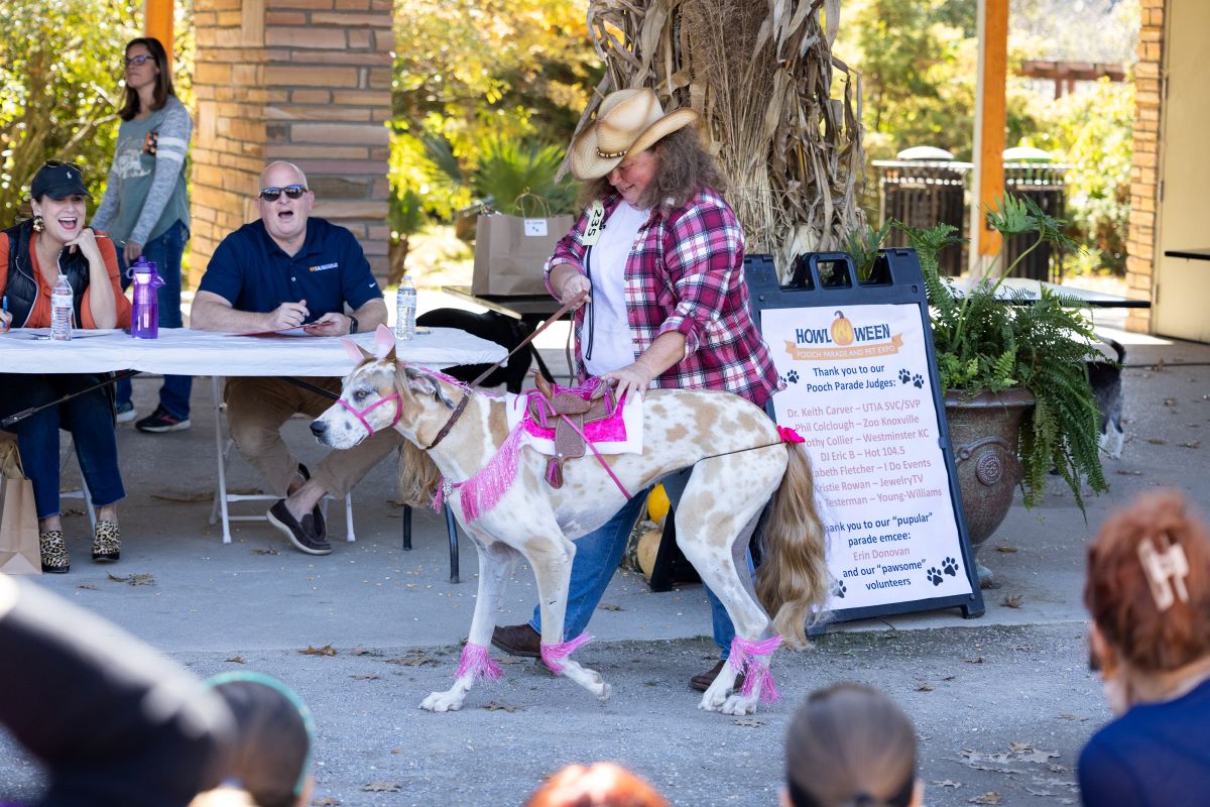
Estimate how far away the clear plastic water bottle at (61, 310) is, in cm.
1030.9
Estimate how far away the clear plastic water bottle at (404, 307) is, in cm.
1086.3
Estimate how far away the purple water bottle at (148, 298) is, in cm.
1064.8
